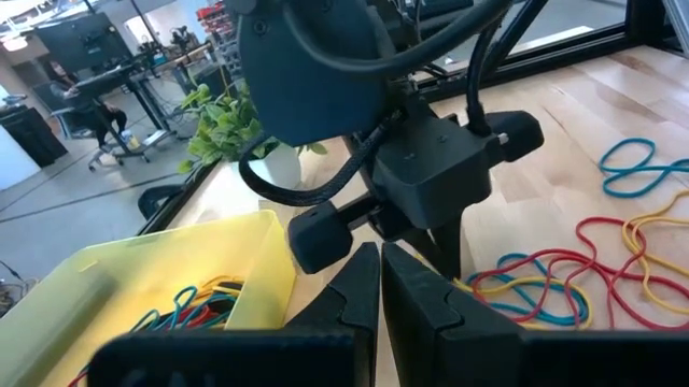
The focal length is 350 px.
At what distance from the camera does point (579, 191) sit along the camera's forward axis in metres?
0.302

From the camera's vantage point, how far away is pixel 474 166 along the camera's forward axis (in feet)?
0.585

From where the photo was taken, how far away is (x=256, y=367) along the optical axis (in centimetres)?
3.5

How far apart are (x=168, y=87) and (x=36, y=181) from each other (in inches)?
96.27

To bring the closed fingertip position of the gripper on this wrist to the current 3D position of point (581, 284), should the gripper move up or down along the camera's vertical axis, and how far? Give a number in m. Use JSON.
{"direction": "down", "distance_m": 0.040}

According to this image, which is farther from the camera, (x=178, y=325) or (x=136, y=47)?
(x=136, y=47)

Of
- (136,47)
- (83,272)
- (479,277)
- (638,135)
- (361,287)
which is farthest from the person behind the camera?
(136,47)

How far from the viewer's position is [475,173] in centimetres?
17.9

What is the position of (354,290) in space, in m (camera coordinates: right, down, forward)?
(0.001, 0.019, 0.072)

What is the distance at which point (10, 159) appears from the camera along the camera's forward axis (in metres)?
3.944

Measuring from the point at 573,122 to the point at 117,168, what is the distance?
4516 millimetres

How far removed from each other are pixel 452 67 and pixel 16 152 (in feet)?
17.100

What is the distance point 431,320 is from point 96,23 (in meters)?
4.332

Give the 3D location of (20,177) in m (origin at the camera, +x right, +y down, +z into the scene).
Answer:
(-3.838, -0.221, 4.056)

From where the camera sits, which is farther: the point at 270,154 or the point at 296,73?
the point at 270,154

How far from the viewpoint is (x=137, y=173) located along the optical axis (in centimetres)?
353.7

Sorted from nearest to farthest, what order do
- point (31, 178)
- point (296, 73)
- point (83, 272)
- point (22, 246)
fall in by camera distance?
1. point (296, 73)
2. point (83, 272)
3. point (22, 246)
4. point (31, 178)

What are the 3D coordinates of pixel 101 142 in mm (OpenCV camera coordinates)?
(-2672, -591, 3754)

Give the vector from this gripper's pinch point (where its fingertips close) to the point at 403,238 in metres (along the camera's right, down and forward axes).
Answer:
(0.029, 0.010, 0.136)

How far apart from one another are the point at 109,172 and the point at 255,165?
4.301 metres

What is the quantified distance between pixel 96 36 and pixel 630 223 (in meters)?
4.292

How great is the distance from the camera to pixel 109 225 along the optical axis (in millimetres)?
2701

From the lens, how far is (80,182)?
12.732 feet

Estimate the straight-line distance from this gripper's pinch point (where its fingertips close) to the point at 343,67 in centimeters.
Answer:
7.5

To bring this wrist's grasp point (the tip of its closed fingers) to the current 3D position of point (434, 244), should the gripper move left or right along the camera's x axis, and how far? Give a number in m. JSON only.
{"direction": "right", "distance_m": 0.054}

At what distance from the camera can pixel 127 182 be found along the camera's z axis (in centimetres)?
340.5

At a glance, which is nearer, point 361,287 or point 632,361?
point 632,361
